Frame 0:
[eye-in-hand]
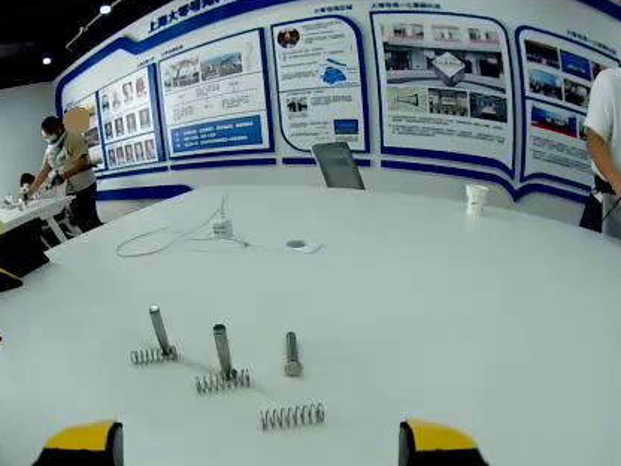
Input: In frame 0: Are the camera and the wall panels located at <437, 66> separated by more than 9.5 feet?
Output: no
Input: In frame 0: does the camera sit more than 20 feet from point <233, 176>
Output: no
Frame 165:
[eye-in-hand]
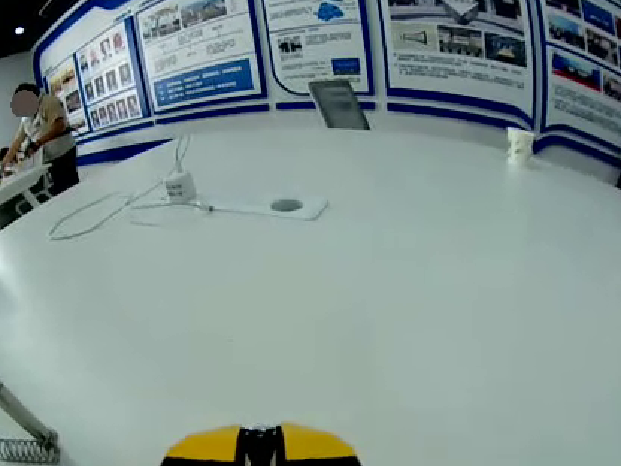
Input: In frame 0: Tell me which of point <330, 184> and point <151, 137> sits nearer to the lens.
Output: Point <330, 184> is closer to the camera.
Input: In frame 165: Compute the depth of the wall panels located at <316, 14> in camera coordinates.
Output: About 5.6 feet.
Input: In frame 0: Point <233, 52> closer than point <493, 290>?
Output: no
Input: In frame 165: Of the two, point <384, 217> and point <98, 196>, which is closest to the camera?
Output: Going with point <384, 217>.
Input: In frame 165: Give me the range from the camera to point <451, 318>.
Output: That's 0.7 feet.
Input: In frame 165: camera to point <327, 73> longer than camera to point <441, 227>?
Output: yes
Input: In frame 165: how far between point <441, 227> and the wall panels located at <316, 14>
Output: Just about 6.5 feet.
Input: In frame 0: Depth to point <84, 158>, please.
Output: About 6.8 feet from the camera.
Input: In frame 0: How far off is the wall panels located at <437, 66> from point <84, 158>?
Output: approx 9.1 feet
